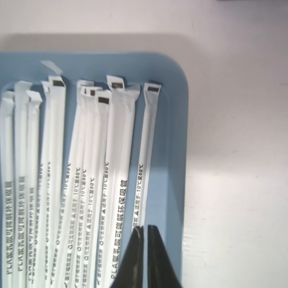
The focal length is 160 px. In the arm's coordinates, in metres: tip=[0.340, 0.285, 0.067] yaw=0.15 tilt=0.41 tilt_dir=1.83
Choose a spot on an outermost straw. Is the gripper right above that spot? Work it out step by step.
Outermost straw: at (147, 149)
Where the gripper would land: (144, 198)
Error right in the image ~ 0.002 m
Error up in the image ~ 0.042 m
Image right, in the arm's axes = (cos(yaw), sin(yaw)) = (cos(0.15), sin(0.15)) = (0.989, 0.149)
Image up, in the arm's axes = (-sin(yaw), cos(yaw)) = (-0.149, 0.989)
Move = error right * image right + error up * image up = 0.002 * (0.989, 0.149) + 0.042 * (-0.149, 0.989) = (-0.004, 0.042) m
New position = tip + move = (0.340, 0.285) + (-0.004, 0.042) = (0.336, 0.327) m
Distance to move = sqrt((-0.004)**2 + 0.042**2) = 0.042 m
Lined up (within 0.02 m)? 0.042 >= 0.02, so no
